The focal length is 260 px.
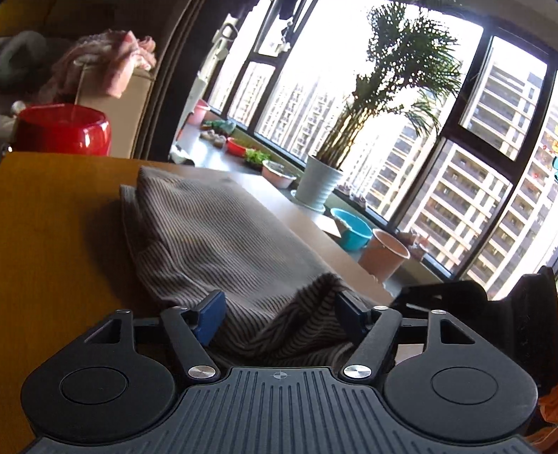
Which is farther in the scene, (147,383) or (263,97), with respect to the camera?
(263,97)

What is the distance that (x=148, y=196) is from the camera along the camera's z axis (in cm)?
23.2

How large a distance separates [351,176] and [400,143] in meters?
0.529

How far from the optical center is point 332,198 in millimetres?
2193

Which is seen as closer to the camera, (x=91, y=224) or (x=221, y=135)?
(x=91, y=224)

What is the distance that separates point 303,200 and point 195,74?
4.009ft

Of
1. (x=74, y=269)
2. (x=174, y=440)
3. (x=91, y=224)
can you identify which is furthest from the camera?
(x=91, y=224)

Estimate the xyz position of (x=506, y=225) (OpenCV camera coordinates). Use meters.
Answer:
(1.647, -0.018, 1.382)

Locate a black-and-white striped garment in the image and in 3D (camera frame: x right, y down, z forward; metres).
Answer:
(214, 231), at (-0.062, 0.004, 0.252)

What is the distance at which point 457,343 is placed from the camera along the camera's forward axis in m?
0.070

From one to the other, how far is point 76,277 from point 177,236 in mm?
97

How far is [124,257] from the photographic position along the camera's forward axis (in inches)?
8.35

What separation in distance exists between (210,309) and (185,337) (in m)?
0.035

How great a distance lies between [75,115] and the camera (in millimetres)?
381

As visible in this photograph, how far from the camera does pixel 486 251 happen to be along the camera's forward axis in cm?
150.9

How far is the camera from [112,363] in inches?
2.18

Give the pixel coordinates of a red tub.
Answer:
(62, 129)

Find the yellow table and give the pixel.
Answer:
(48, 245)

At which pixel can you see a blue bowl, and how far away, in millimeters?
(351, 228), 1884 millimeters

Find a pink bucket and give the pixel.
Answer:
(383, 254)

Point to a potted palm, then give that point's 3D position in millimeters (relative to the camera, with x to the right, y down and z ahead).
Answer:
(321, 185), at (314, -307, 1943)

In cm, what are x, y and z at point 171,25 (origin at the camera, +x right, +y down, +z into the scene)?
(-39.2, -73.8, 69.5)

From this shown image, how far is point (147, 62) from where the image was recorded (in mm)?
691
